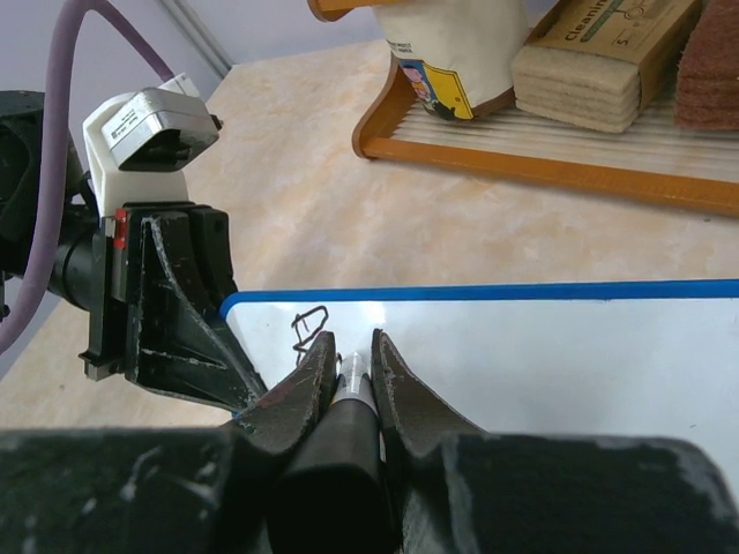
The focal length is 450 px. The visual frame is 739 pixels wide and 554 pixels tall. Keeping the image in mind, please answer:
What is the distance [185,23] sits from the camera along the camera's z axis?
0.763 metres

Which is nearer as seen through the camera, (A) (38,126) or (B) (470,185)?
(A) (38,126)

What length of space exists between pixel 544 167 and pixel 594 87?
6.6 cm

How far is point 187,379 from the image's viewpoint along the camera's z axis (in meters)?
0.254

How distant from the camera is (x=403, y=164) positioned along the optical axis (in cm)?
47.1

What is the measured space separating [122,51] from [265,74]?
0.224 m

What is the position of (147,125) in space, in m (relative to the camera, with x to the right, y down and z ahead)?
(-0.105, -0.073, 0.212)

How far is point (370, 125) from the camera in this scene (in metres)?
0.474

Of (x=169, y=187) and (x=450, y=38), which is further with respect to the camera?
(x=450, y=38)

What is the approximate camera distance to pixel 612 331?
158mm

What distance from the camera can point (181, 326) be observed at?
24.8cm

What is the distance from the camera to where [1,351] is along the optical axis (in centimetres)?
16.7

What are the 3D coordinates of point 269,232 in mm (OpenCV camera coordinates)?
(-113, -55, 512)

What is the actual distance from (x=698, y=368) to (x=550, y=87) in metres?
0.284

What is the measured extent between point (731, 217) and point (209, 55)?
0.823m

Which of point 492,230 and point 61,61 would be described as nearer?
point 61,61

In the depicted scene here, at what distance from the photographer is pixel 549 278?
335 mm

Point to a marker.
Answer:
(337, 444)
